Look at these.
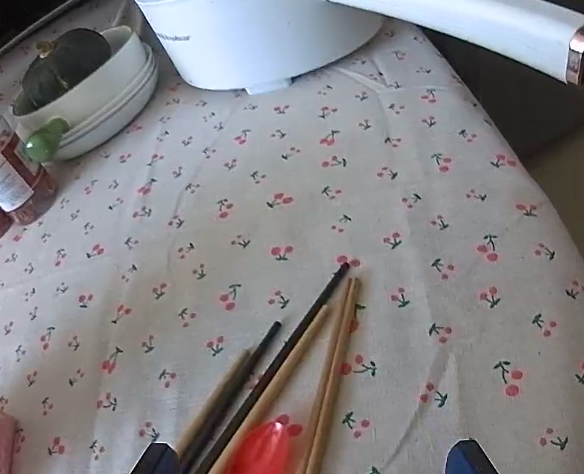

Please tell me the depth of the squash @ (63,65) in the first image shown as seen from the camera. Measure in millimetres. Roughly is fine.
386
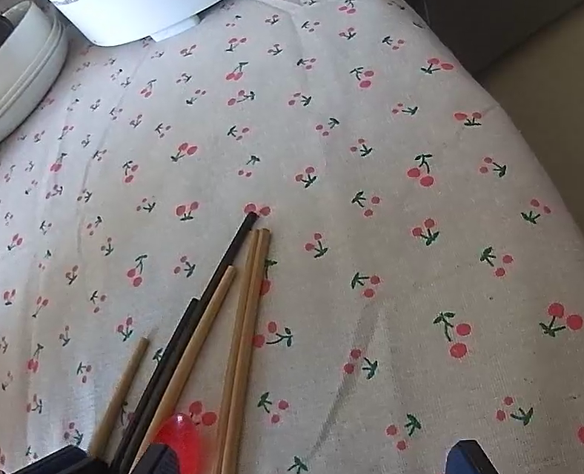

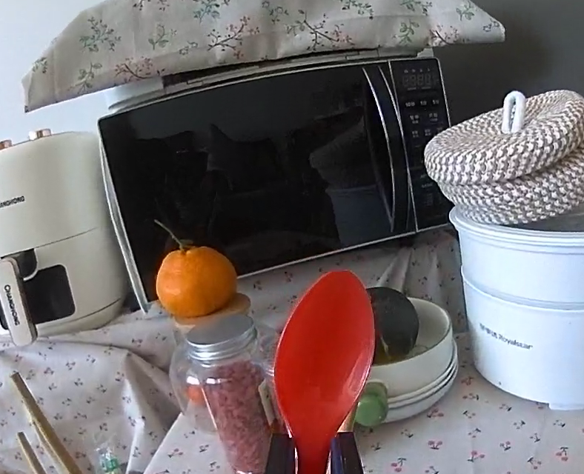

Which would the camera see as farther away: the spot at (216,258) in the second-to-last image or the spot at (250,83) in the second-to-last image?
spot at (250,83) in the second-to-last image
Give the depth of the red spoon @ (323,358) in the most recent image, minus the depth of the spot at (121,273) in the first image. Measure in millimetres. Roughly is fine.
-188
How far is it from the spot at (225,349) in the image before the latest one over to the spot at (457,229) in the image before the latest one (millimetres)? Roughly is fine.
109
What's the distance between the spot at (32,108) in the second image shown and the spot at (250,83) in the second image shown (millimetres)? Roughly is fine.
238
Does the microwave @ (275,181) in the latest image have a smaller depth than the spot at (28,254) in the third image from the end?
No
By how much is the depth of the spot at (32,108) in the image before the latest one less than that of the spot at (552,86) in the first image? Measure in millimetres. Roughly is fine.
185
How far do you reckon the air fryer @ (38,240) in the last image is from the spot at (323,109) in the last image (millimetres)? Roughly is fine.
407
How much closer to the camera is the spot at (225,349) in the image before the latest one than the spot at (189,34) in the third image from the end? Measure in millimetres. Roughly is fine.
164
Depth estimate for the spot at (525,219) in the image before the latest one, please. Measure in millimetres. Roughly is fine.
167
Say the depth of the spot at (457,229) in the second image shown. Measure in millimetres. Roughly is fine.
177
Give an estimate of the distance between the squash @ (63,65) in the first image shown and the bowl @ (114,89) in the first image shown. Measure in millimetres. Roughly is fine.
65
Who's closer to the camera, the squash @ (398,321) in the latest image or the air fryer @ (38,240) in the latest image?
squash
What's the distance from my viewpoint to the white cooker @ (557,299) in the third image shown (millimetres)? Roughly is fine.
333
